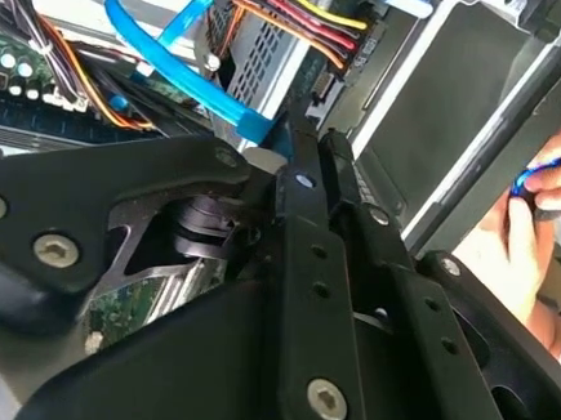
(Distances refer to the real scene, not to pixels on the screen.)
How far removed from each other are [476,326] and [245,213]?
0.054 metres

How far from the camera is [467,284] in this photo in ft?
0.378

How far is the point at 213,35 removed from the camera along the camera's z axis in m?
0.253

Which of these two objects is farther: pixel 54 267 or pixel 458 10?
pixel 458 10

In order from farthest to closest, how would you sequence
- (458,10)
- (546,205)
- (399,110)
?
(546,205) > (399,110) > (458,10)

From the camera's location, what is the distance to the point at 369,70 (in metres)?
0.182

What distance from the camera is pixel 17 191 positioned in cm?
7.5

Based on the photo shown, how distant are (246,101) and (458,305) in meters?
0.130

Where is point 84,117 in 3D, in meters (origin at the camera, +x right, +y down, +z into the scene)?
(-0.118, -0.056, 0.304)

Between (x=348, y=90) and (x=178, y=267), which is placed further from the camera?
(x=348, y=90)

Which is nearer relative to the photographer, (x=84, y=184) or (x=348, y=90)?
(x=84, y=184)

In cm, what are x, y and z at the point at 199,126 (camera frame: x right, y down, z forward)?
(-4.3, -4.4, 27.0)

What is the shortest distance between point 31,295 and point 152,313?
298 mm

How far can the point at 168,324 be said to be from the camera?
0.239 ft

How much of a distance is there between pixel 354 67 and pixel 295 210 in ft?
0.269

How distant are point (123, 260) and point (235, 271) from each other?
0.025m

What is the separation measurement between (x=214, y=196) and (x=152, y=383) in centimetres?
4.9

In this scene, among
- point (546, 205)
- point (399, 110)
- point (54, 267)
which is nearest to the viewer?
point (54, 267)

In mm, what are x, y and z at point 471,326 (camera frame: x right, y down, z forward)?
(40, 25, 110)

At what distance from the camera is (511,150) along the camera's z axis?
7.84 inches

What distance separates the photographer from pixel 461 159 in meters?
0.205

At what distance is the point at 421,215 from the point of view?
0.223 meters

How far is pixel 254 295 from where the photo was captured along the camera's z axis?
8.5 cm
